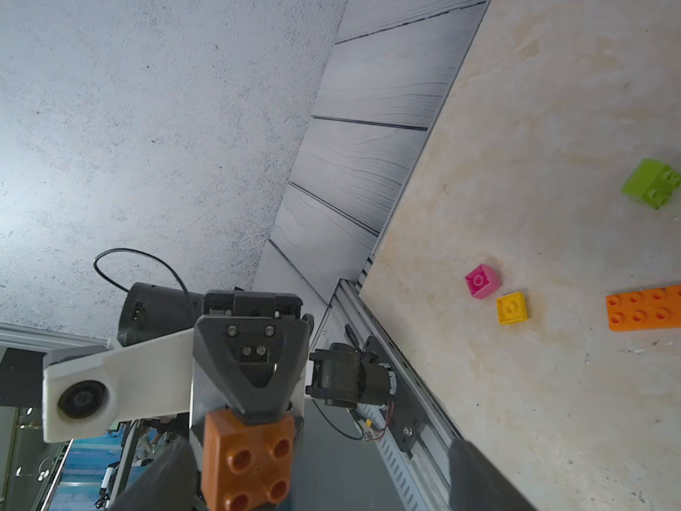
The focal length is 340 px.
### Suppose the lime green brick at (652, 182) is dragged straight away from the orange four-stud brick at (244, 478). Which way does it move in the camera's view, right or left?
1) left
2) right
2

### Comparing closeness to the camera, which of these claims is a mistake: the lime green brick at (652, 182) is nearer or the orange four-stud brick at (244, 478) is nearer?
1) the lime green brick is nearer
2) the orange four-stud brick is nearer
1

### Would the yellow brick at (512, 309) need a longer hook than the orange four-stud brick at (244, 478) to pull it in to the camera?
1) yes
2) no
1

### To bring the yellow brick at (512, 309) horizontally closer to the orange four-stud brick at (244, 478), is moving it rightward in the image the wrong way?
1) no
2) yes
2

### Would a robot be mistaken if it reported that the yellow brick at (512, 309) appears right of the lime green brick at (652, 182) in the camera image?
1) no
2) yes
2

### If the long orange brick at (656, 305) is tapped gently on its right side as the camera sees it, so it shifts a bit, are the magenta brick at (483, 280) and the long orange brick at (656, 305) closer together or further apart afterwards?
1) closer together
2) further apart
1

